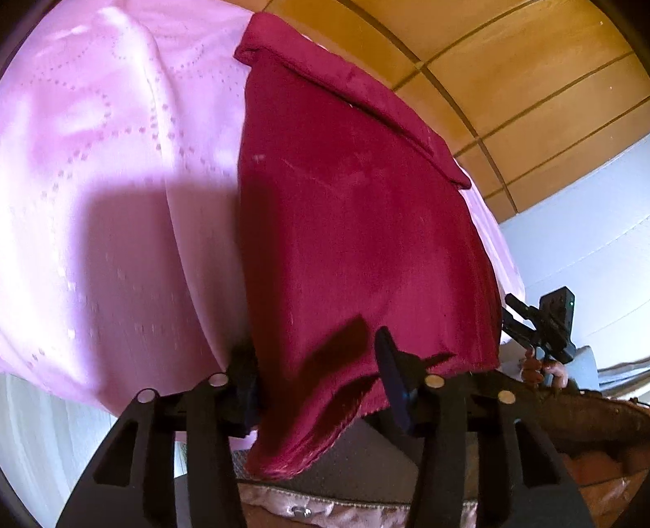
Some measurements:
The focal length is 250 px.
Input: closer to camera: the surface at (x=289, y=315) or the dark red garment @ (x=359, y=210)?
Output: The surface at (x=289, y=315)
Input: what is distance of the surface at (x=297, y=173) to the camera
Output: 12.6 centimeters
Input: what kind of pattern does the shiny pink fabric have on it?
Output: It has curving lines of small dots.
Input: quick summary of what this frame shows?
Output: A dark red cloth lies over shiny pink fabric near black gripper jaws, with a tan tiled surface behind and a hand holding another black device at the right.
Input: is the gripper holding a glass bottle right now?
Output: No, there's no glass bottle in the gripper.
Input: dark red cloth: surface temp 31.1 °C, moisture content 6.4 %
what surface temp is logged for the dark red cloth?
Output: The logged surface temp is 31.1 °C.
